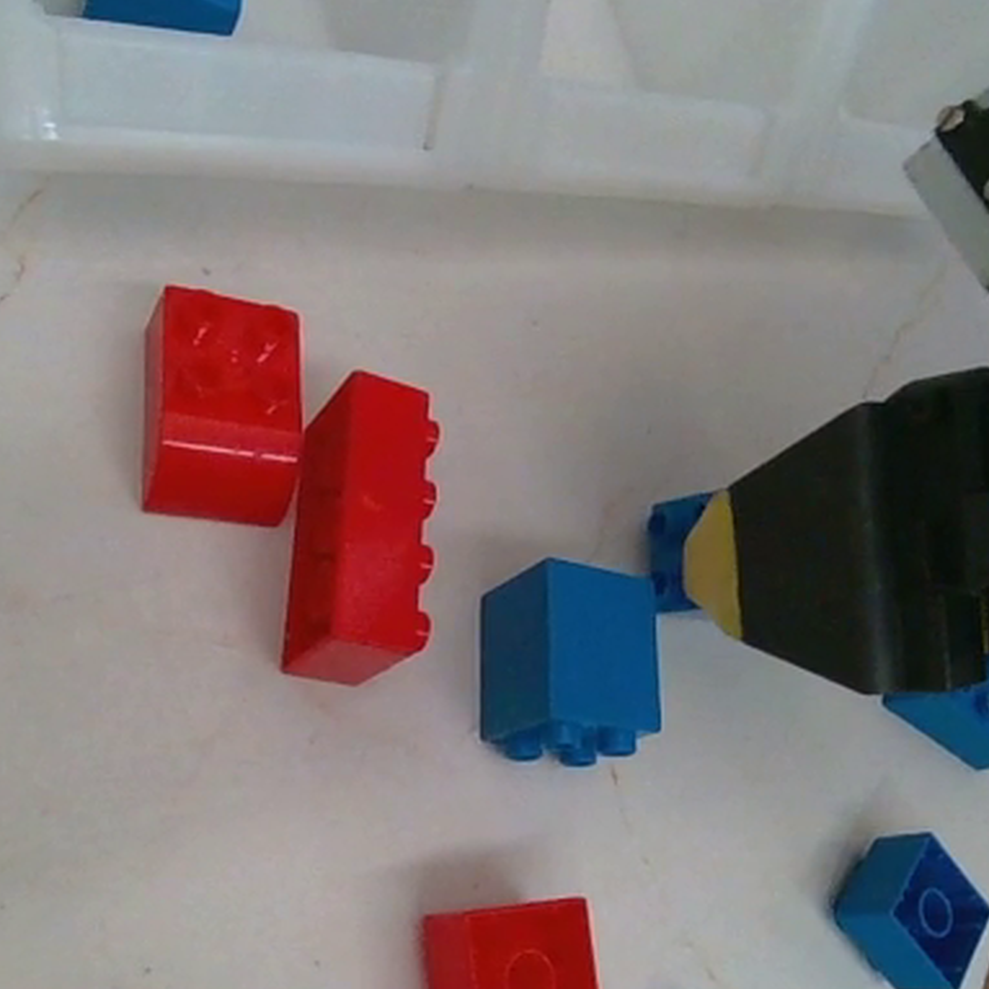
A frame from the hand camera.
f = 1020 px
If someone who confuses left with right were asked to point at the object on the left here, which would they point at, the blue brick @ (566, 633) or the red lego @ (223, 357)? The blue brick
From the viewpoint of someone looking back toward the camera, is the red lego @ (223, 357) on their right or left? Right
